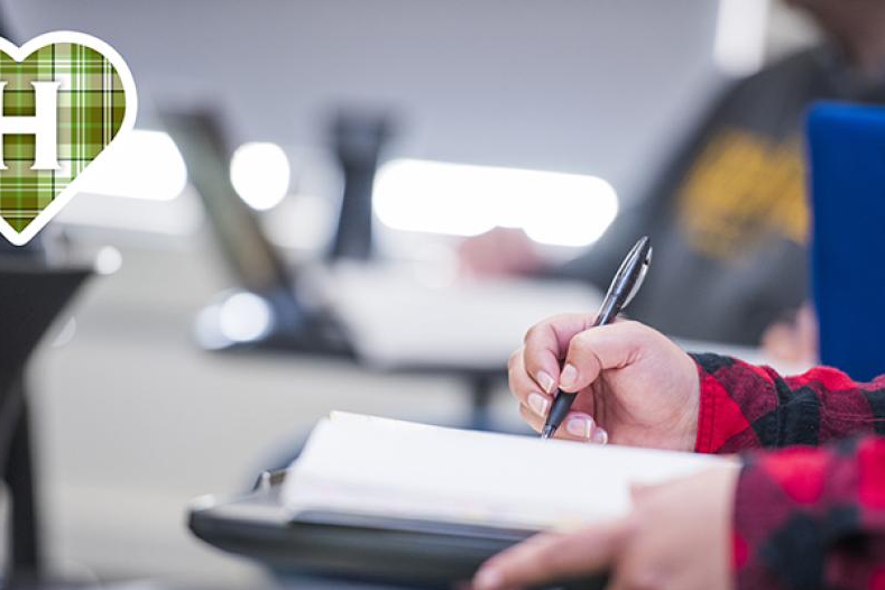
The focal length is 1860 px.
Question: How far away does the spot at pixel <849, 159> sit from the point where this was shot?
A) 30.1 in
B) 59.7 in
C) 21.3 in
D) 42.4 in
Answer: B)

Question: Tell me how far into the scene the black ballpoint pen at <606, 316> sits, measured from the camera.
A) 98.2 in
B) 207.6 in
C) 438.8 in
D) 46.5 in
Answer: D)

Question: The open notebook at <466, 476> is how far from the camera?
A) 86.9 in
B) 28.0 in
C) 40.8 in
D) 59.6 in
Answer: C)

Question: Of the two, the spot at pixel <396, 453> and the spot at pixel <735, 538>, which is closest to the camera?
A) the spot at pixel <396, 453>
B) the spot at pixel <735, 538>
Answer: B)

